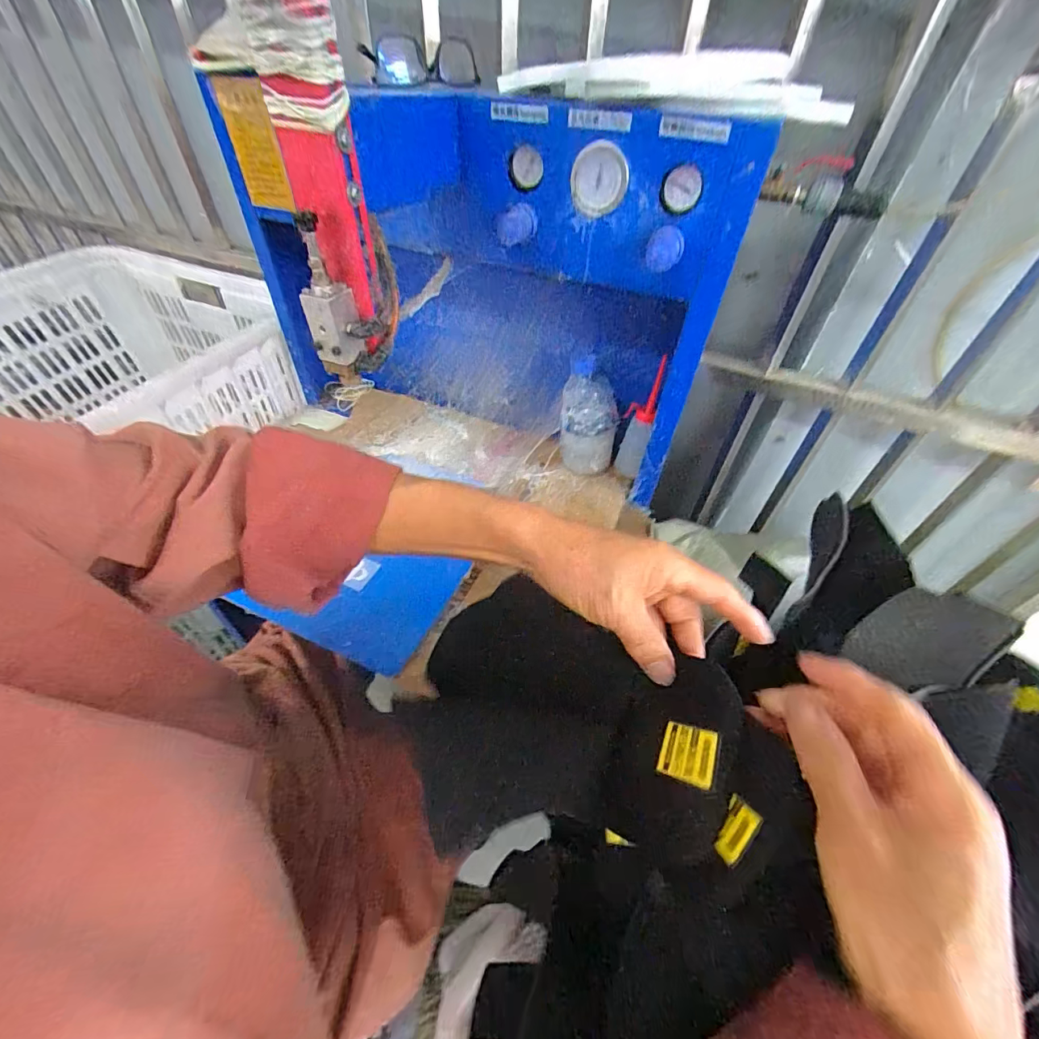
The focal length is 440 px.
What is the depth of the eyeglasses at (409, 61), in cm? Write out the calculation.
Edges: (358, 52), (473, 52)
Actual size ~ 13.8 cm
Apparent size = 473 - 358 = 115 px
Depth = focal length * actual size / apparent size = 440 * 13.8 / 115 = 52.8 cm
